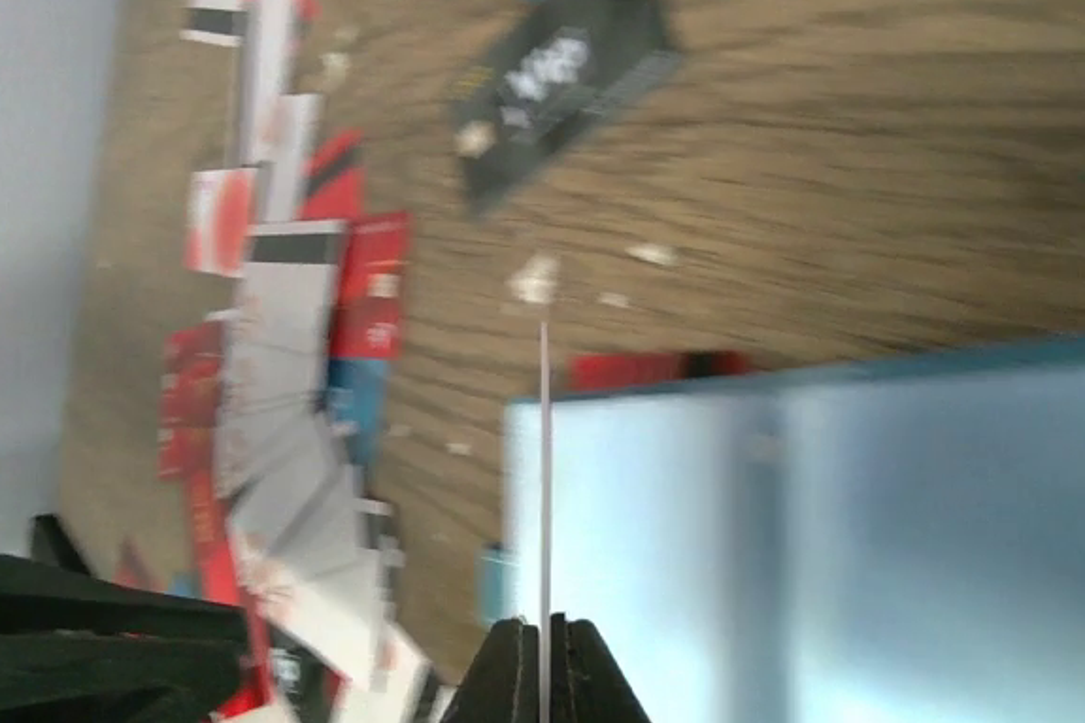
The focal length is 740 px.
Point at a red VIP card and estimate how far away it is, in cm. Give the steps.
Pixel: (368, 293)
Endpoints: (361, 358), (376, 215)
Apparent span = sqrt((376 - 361)**2 + (358 - 215)**2) = 144 px
Real span ~ 5.4 cm
Distance = focal length * real span / apparent span = 740 * 5.4 / 144 = 27.8 cm
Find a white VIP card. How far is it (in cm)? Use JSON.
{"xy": [267, 50], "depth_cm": 35.5}
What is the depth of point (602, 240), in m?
0.198
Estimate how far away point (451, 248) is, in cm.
24.4
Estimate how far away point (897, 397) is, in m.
0.130
